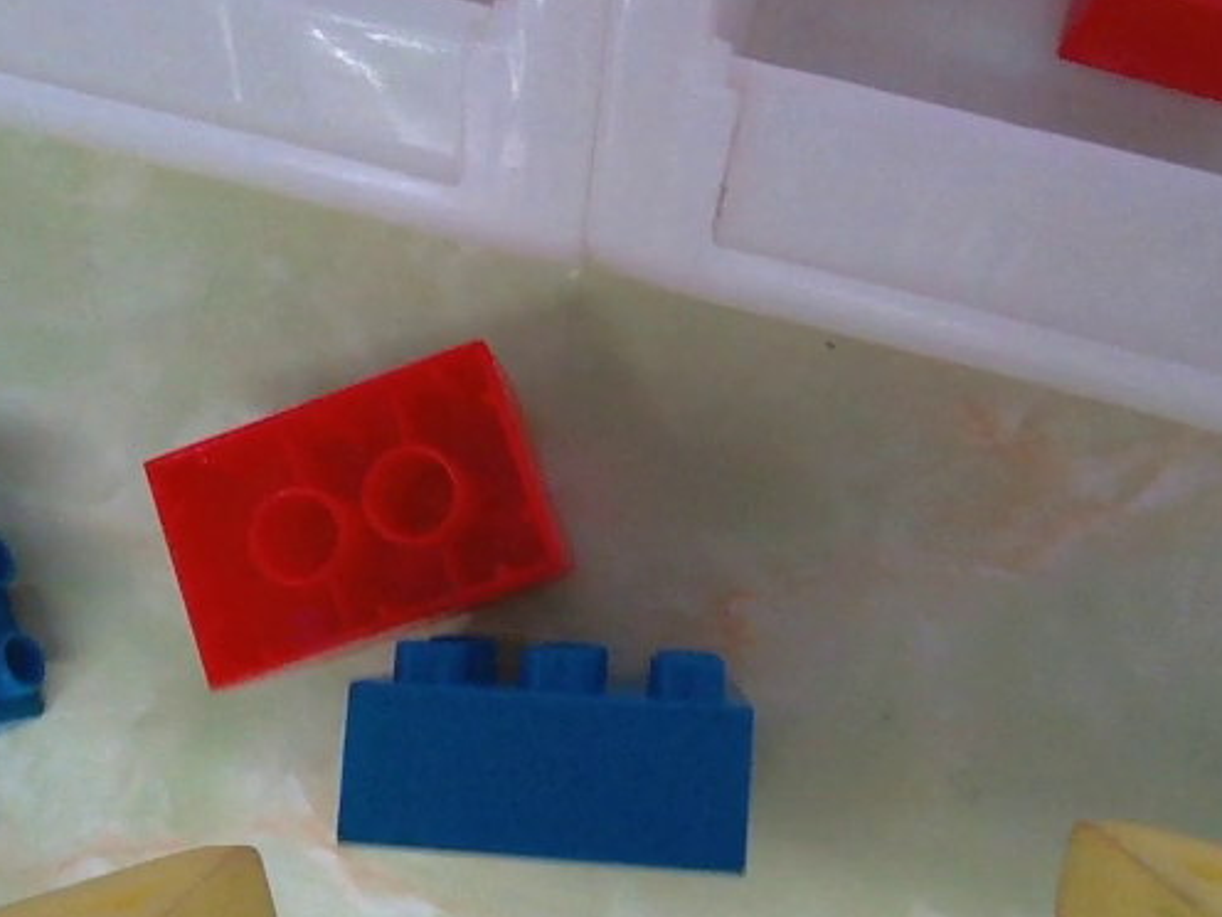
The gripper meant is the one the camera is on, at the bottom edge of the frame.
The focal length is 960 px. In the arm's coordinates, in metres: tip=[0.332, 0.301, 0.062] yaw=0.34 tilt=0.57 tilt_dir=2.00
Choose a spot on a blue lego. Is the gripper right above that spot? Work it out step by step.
Blue lego: at (466, 760)
Going straight down, the gripper lands at: (671, 843)
Offset right in the image ≈ -0.024 m
Offset up in the image ≈ 0.010 m
Image right, in the arm's axes = (cos(yaw), sin(yaw)) = (cos(0.34), sin(0.34)) = (0.943, 0.333)
Image up, in the arm's axes = (-sin(yaw), cos(yaw)) = (-0.333, 0.943)
Move = offset right × image right + offset up × image up = -0.024 × (0.943, 0.333) + 0.010 × (-0.333, 0.943) = (-0.026, 0.001) m
New position = tip + move = (0.332, 0.301) + (-0.026, 0.001) = (0.306, 0.302) m
Distance to move = √((-0.026)² + 0.001²) = 0.026 m
Lined up (within 0.02 m)? 0.026 ≥ 0.02, so no
